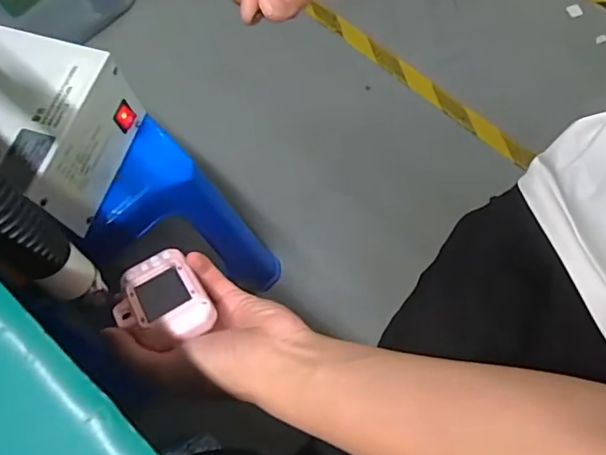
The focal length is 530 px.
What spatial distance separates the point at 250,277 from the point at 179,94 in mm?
520

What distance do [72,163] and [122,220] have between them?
0.309ft

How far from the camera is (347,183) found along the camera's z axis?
3.784ft

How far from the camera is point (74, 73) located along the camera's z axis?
512 millimetres

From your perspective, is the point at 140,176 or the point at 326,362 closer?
the point at 326,362

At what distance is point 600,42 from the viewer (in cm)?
114.0

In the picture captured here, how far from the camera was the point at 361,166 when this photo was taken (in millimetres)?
1157

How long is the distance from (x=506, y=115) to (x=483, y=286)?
1.006 meters

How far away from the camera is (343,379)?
12.18 inches

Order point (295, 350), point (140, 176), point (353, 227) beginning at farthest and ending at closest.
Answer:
point (353, 227) > point (140, 176) > point (295, 350)

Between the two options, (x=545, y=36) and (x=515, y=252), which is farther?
(x=545, y=36)

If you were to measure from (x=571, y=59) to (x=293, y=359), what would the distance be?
1.146 m

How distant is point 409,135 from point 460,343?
83.7cm

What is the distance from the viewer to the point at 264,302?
0.381 m

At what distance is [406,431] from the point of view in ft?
0.909

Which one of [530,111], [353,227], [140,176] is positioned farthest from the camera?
[530,111]

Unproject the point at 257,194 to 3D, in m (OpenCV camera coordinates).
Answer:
(-0.094, -0.069, 1.142)

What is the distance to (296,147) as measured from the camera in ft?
3.869

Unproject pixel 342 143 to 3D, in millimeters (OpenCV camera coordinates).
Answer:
(88, -186, 1174)

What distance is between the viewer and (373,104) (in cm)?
116.3

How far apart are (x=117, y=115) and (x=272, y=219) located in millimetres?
592

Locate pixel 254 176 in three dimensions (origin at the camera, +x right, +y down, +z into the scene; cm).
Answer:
(-10.3, -11.0, 116.6)

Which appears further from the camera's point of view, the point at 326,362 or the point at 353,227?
the point at 353,227
